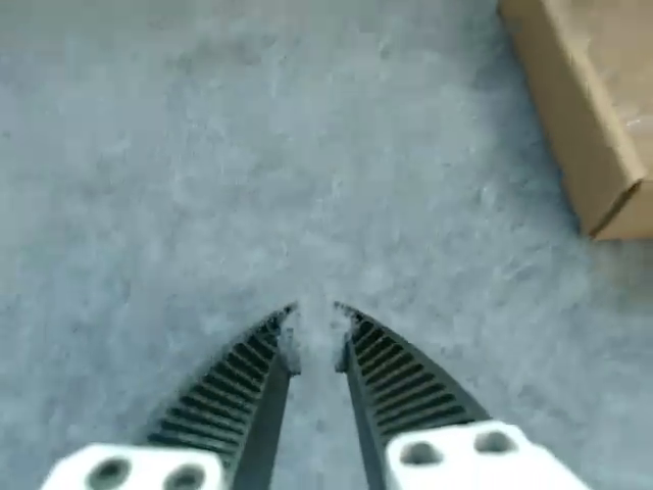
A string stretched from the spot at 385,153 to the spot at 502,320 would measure 88 millimeters.
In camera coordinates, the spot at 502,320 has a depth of 169 millimeters.
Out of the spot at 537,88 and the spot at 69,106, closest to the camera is the spot at 537,88.
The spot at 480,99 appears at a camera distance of 217 millimeters.
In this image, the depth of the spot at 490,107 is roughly 214 millimeters.
